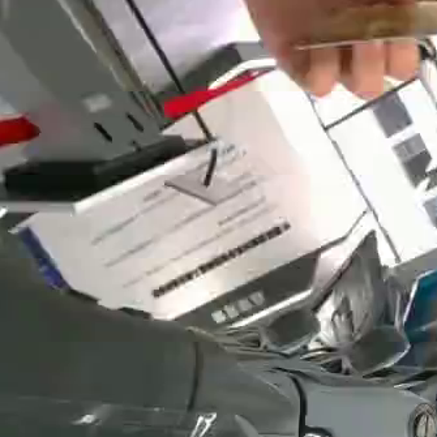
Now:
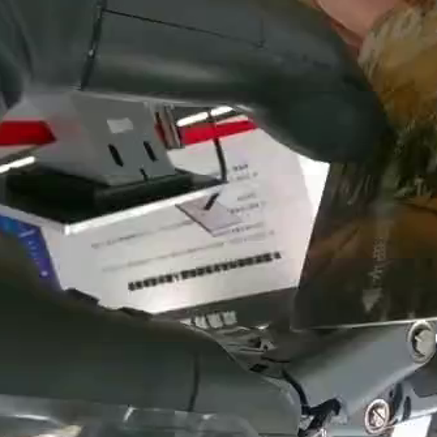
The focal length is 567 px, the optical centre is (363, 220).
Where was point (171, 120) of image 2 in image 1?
[147, 97]
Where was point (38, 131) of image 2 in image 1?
[21, 128]
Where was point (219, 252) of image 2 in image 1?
[231, 238]
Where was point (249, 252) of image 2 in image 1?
[259, 230]
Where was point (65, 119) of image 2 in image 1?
[43, 107]
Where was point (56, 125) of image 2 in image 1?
[36, 118]
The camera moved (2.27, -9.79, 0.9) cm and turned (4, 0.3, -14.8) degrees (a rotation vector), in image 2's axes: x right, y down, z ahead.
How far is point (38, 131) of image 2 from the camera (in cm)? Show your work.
In image 1: (21, 128)
Lens distortion: too large to triangulate
Depth by eye ~ 110.7 cm
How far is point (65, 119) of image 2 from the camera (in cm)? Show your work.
In image 1: (43, 107)
Lens distortion: small
Corrected for the turn = (43, 107) rotated by (-4, -0.3, 14.8) degrees = (78, 70)
Disparity in y = 70 - 119 = -49 px
Pixels from centre = 70 - 220 = -150 px
Depth = (focal length * move down - pixels from centre * move ahead) / disparity = (567 * (-9.79) - (-150) * 0.9) / (-49) = (-5550.93 - (-135)) / (-49) = -5415.93 / (-49) = 110.5 cm
